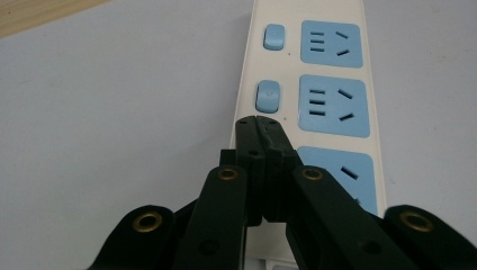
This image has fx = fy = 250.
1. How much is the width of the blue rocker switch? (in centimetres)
roughly 1.1 centimetres
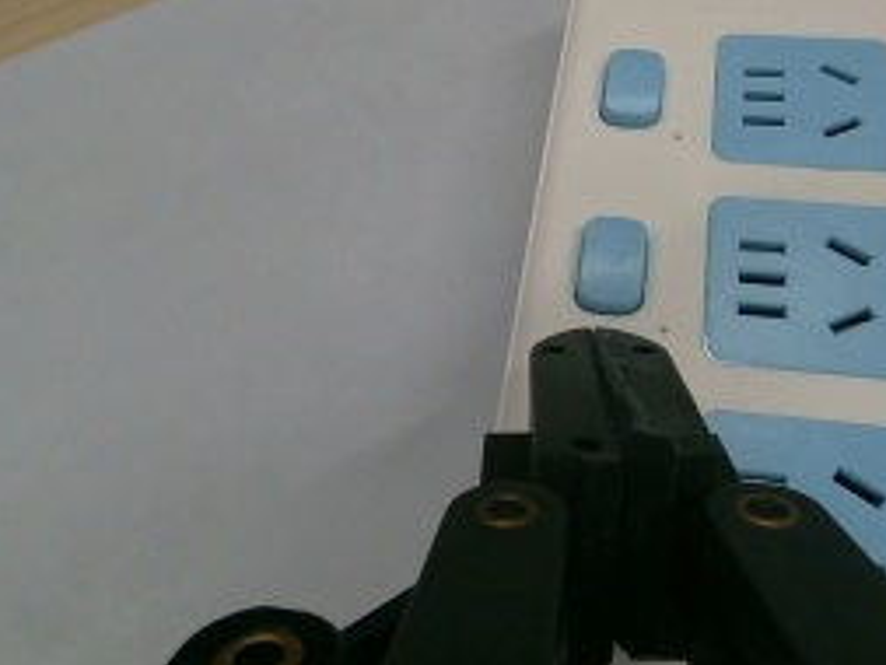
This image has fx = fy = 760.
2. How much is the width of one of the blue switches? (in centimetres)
roughly 1.1 centimetres
